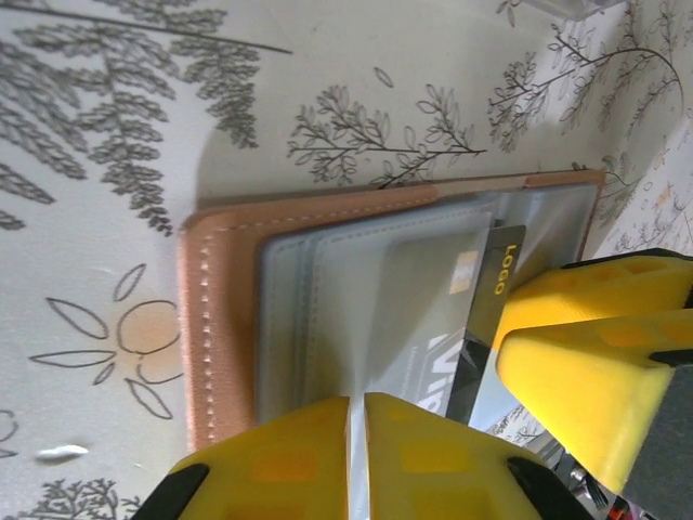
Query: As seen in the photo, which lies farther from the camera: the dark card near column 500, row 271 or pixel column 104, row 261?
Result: dark card near column 500, row 271
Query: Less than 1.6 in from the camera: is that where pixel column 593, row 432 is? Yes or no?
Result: no
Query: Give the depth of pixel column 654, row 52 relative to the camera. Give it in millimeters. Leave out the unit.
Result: 157
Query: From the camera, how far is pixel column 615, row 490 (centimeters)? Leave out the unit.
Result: 10
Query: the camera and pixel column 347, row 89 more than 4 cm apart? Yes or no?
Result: yes
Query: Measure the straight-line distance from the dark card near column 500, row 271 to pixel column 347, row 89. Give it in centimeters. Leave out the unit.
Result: 8
